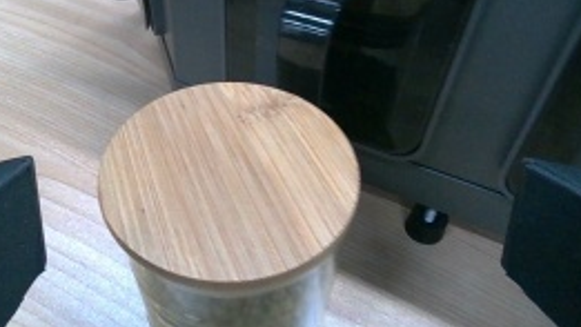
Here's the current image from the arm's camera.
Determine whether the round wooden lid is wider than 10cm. No.
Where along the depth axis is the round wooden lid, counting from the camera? Roughly 12.4cm.
